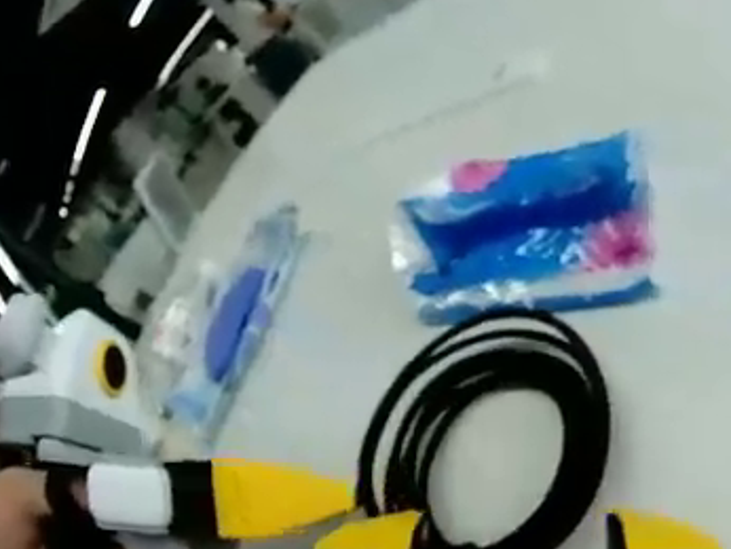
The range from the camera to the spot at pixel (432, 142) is 14.2 inches.
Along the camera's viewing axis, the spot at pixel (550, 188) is 7.6 inches out.
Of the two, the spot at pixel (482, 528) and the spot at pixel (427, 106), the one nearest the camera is the spot at pixel (482, 528).
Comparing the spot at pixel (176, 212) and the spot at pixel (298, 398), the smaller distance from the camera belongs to the spot at pixel (298, 398).
